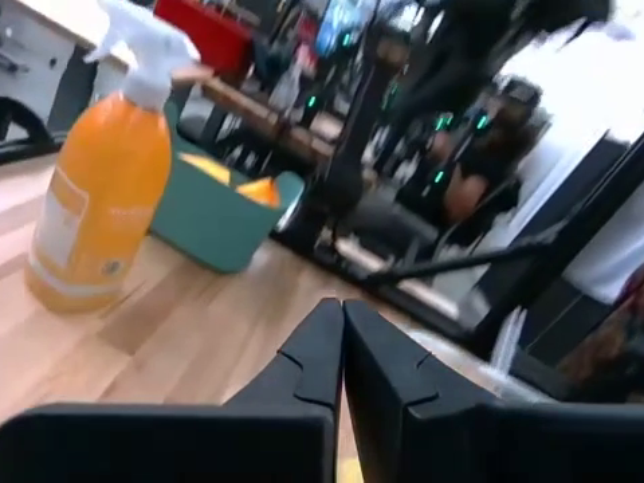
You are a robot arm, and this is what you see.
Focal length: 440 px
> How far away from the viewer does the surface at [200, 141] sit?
89.8 inches.
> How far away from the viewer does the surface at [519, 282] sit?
28.9 inches.
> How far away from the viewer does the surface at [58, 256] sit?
14.2 inches.
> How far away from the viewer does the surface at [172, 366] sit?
15.7 inches.
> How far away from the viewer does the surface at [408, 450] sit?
2.4 inches.
